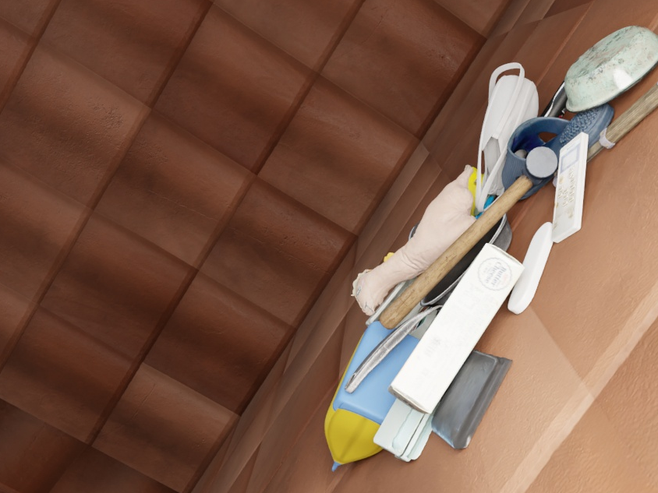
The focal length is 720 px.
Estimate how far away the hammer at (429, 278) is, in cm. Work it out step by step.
Edges: (553, 150), (389, 329)
True size parallel to the image plane ≈ 33.0 cm
Apparent size = √((553 − 389)² + (329 − 150)²) = 243 px
Distance from the camera = focal length × true size / apparent size = 720 × 33.0 / 243 = 97.8 cm
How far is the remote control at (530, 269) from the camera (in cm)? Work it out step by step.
Edges: (549, 222), (515, 314)
True size parallel to the image plane ≈ 12.2 cm
Apparent size = √((549 − 515)² + (314 − 222)²) = 98 px
Distance from the camera = focal length × true size / apparent size = 720 × 12.2 / 98 = 89.6 cm
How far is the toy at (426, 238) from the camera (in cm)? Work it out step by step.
Edges: (472, 193), (359, 306)
True size parallel to the image plane ≈ 25.8 cm
Apparent size = √((472 − 359)² + (306 − 193)²) = 160 px
Distance from the camera = focal length × true size / apparent size = 720 × 25.8 / 160 = 116.1 cm
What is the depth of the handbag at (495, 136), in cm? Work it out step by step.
Edges: (508, 63), (483, 210)
True size parallel to the image plane ≈ 24.5 cm
Apparent size = √((508 − 483)² + (210 − 63)²) = 149 px
Distance from the camera = focal length × true size / apparent size = 720 × 24.5 / 149 = 118.4 cm
